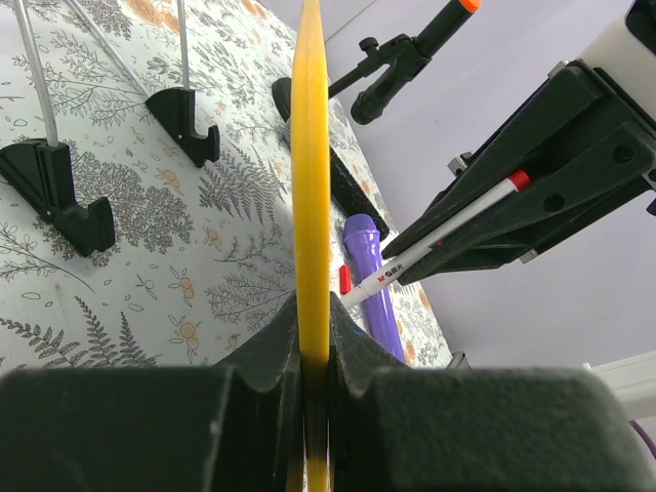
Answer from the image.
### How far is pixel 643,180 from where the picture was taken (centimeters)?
Looks like 18.9 centimeters.

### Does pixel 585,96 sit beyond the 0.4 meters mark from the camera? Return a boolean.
False

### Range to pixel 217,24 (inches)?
The camera is 20.6 inches from pixel 217,24.

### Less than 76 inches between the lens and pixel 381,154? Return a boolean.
True

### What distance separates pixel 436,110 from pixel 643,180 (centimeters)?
About 66.2 centimeters.

